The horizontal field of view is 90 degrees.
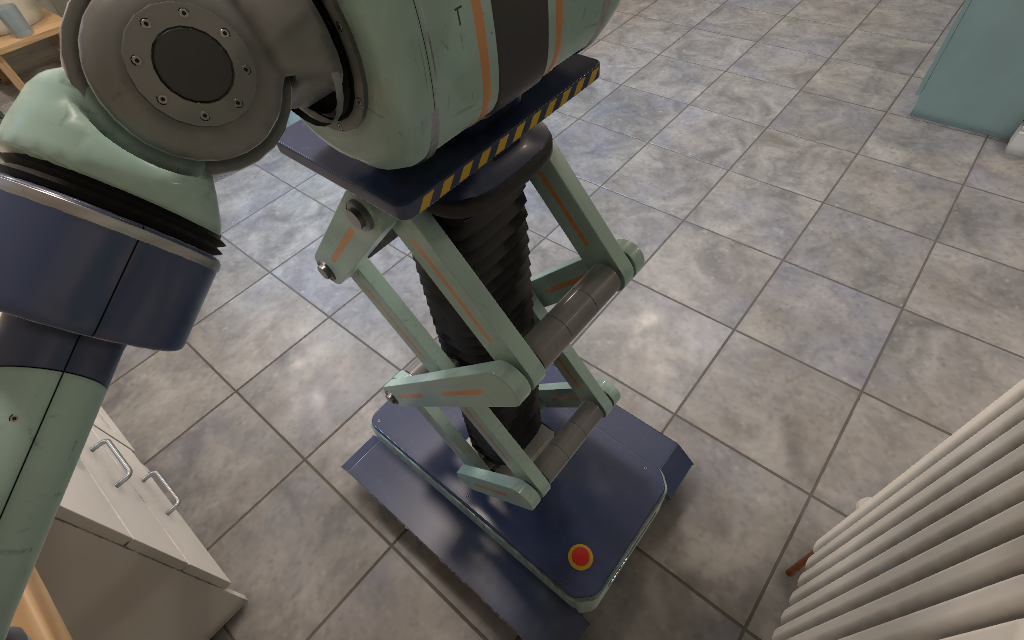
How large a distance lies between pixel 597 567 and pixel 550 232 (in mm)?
1180

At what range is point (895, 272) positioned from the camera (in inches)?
63.33

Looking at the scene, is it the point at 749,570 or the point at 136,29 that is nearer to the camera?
the point at 136,29

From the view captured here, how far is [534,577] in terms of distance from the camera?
3.385ft

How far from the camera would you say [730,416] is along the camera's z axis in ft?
4.445

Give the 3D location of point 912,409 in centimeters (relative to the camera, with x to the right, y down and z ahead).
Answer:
(102.5, 22.9, 132.4)

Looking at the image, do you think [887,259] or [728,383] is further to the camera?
[887,259]

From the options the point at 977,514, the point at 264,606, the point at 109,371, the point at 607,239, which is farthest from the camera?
the point at 264,606

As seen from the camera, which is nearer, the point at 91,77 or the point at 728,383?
the point at 91,77

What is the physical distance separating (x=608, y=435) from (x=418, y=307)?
809 mm

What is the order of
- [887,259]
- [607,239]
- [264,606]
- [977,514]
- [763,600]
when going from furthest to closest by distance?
[887,259] → [264,606] → [763,600] → [607,239] → [977,514]

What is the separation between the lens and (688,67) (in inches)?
98.87

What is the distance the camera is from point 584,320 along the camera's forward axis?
0.609m

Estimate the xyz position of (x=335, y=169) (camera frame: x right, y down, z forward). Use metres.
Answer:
(-0.153, -0.131, 0.449)

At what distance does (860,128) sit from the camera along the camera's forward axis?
2087mm

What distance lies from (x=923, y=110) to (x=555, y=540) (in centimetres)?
227.6

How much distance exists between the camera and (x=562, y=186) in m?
0.605

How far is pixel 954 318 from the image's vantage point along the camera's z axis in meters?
1.485

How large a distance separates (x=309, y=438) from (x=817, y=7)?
129.53 inches

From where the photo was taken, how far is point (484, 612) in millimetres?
1119

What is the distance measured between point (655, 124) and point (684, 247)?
0.764 m

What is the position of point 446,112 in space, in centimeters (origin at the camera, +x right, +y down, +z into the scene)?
(-4.7, -14.9, 37.1)

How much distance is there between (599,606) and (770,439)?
23.40 inches
